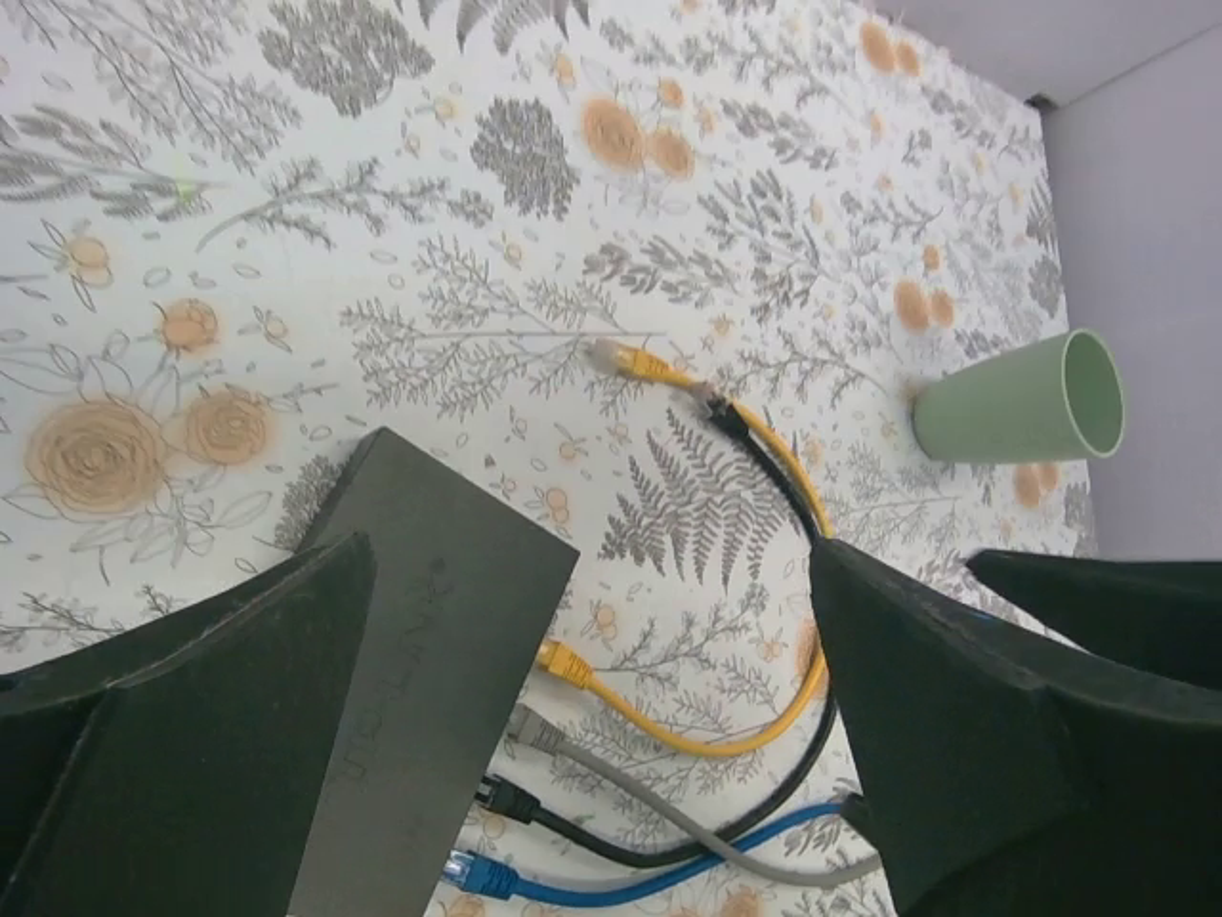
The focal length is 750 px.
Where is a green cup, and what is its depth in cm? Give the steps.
Position in the image: (1041, 402)
Endpoints: (1014, 350), (1022, 461)
Apparent size = √((1022 - 1014)² + (461 - 350)²) = 111 px
Physical size ≈ 6.9 cm
Depth = focal length · physical size / apparent size = 750 · 6.9 / 111 = 46.6 cm
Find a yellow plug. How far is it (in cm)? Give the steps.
Position in the image: (558, 660)
Endpoints: (538, 650), (593, 677)
Apparent size = √((593 - 538)² + (677 - 650)²) = 61 px
Physical size ≈ 2.8 cm
Depth = focal length · physical size / apparent size = 750 · 2.8 / 61 = 34.4 cm
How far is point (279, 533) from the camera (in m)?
0.279
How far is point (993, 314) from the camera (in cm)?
60.0
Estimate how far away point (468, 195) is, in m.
0.344
